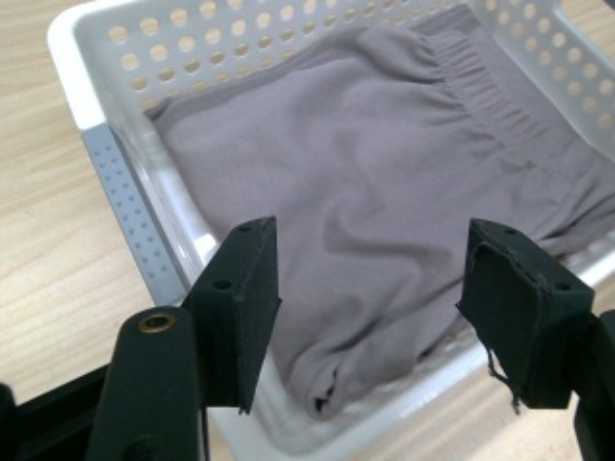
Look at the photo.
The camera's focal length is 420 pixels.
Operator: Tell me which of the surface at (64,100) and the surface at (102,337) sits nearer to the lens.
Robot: surface at (102,337)
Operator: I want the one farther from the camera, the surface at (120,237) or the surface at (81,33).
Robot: surface at (120,237)
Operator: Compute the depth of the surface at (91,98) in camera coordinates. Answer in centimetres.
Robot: 16.9
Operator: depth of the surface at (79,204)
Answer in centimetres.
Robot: 24.3
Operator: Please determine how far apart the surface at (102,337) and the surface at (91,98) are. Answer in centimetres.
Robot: 11.5
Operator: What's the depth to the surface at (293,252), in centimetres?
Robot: 21.8
